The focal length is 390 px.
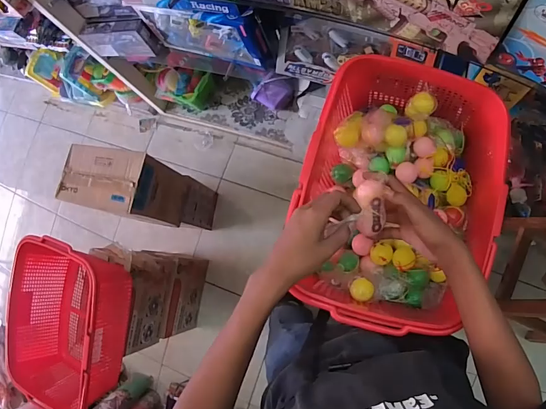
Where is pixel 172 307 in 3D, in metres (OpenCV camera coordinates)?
(-0.345, 0.336, 1.235)

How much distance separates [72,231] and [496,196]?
1.756 meters

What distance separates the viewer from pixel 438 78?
0.581 metres

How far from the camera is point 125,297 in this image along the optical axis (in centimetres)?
92.0

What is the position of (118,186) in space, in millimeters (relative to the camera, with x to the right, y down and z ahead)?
(-417, -54, 976)

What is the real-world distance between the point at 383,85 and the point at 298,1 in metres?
0.341

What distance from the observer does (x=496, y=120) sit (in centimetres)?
51.5

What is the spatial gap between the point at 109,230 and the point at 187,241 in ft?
1.357

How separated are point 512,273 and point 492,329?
742mm

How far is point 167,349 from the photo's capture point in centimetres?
151.5

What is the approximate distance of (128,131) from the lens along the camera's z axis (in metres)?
1.654

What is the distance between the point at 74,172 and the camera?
3.346ft

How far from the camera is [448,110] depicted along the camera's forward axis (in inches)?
24.17

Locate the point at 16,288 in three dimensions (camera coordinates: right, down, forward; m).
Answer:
(-0.666, 0.190, 0.809)

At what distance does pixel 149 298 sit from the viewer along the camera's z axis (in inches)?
42.80

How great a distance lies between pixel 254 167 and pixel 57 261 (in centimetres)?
84.5

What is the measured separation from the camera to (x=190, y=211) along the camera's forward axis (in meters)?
1.307
